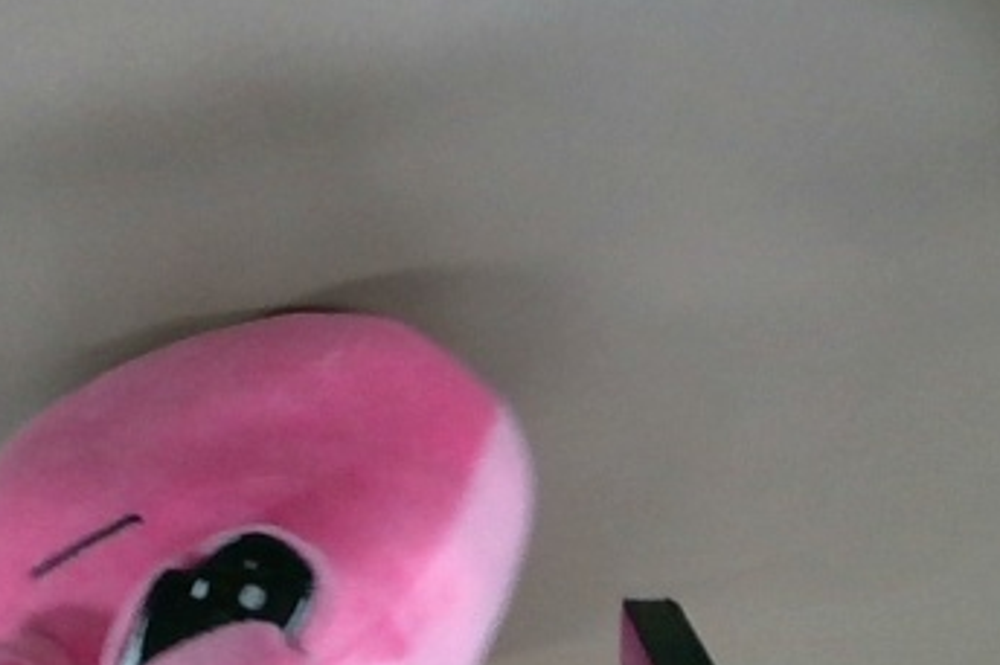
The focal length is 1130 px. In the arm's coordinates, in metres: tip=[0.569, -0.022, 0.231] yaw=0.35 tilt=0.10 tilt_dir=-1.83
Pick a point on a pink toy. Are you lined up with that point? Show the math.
Pink toy: pixel (300, 498)
Going straight down, the gripper lands at: (366, 250)
Gap right in the image ≈ -0.011 m
Gap up in the image ≈ -0.033 m
Image right, in the arm's axes = (cos(yaw), sin(yaw)) = (cos(0.35), sin(0.35)) = (0.939, 0.343)
Image up, in the arm's axes = (-sin(yaw), cos(yaw)) = (-0.343, 0.939)
Move = gap right × image right + gap up × image up = -0.011 × (0.939, 0.343) + (-0.033) × (-0.343, 0.939) = (0.001, -0.035) m
Goal = tip + move = (0.569, -0.022) + (0.001, -0.035) = (0.570, -0.057) m
Distance to move = √(0.001² + (-0.035)²) = 0.035 m
Lined up (within 0.02 m)? 0.035 ≥ 0.02, so no
